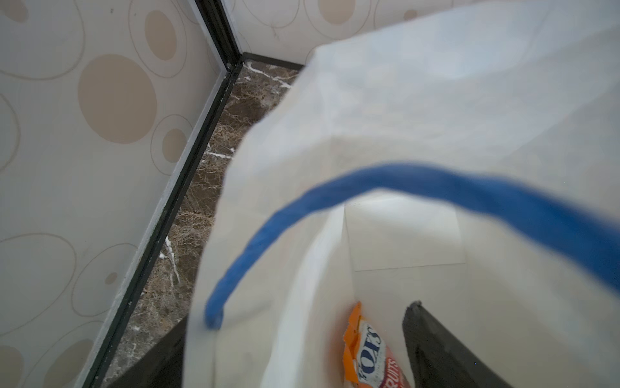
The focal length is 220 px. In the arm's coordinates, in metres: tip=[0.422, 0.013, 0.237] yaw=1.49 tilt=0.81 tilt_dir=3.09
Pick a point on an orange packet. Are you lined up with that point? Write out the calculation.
Orange packet: pixel (384, 372)
Going straight down, the gripper lands at: (310, 290)
Error right in the picture: about 0.080 m
Error up in the picture: about -0.077 m
Picture right, in the arm's axes = (cos(yaw), sin(yaw)) = (cos(1.49), sin(1.49)) = (0.081, 0.997)
Picture up, in the arm's axes = (-sin(yaw), cos(yaw)) = (-0.997, 0.081)
Move = error right * picture right + error up * picture up = 0.080 * (0.081, 0.997) + (-0.077) * (-0.997, 0.081) = (0.083, 0.074) m
Target = tip + move = (0.422, 0.013) + (0.083, 0.074) = (0.505, 0.087) m
Distance to move = sqrt(0.083^2 + 0.074^2) = 0.111 m
Lined up (within 0.02 m)? 0.111 >= 0.02, so no
